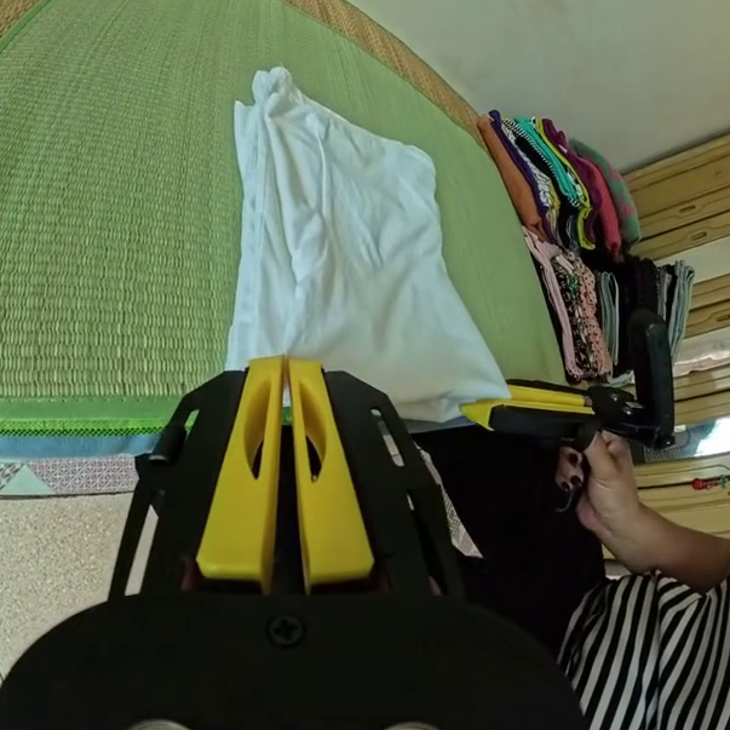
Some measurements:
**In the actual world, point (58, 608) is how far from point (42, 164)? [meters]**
1.103 m.

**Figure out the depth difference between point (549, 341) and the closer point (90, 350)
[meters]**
0.933 m.

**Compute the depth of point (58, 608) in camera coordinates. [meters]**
0.532 m.

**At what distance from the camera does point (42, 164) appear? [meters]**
0.191 m.

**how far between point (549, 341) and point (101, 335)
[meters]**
1.271 m.

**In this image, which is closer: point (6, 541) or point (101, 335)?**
Point (101, 335).

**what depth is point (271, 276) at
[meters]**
0.334 m.

